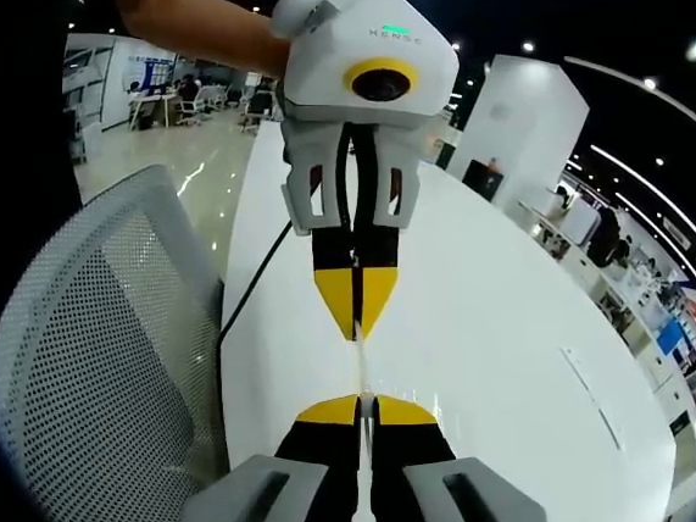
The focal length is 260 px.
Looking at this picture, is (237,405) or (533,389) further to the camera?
(533,389)

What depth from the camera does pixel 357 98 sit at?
0.314 feet

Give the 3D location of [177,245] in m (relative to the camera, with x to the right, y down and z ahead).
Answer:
(-0.184, -0.018, 0.235)

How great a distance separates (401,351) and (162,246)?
0.948ft

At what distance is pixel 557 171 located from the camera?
7.087 feet

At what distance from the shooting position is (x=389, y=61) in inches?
2.84

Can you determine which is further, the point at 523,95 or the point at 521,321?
the point at 523,95

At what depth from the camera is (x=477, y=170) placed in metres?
2.34

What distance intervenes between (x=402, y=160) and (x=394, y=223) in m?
0.04

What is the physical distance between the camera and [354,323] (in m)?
0.16

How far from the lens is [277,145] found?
878mm

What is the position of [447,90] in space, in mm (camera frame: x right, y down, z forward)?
(40, -72, 85)

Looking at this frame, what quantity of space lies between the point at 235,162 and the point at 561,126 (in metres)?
3.98

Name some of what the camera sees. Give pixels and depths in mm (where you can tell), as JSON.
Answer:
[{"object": "chair", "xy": [84, 361]}, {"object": "table", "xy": [511, 338], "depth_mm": 364}, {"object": "black cable", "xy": [249, 290]}]

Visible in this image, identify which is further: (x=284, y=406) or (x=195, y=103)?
(x=195, y=103)

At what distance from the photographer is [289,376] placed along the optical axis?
22.5cm

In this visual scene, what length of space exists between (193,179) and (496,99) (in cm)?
346.7

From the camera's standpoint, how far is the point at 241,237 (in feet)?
1.24
